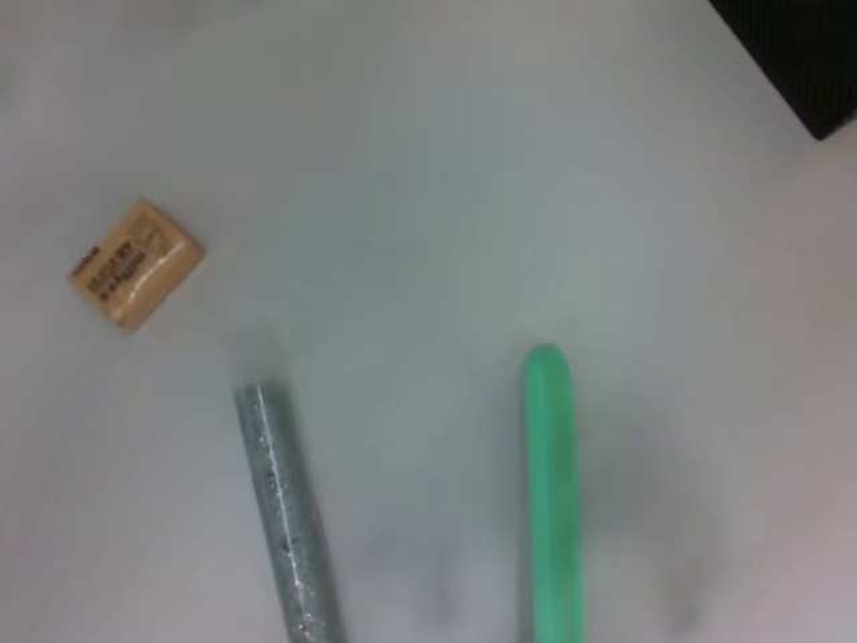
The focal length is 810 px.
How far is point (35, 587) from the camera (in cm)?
22.7
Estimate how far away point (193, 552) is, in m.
0.225
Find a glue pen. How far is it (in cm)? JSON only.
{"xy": [287, 517], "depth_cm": 21.5}
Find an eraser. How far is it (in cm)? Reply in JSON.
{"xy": [135, 260], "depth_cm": 22.8}
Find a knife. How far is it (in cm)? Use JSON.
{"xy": [552, 494], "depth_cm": 20.7}
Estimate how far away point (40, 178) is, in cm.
24.6
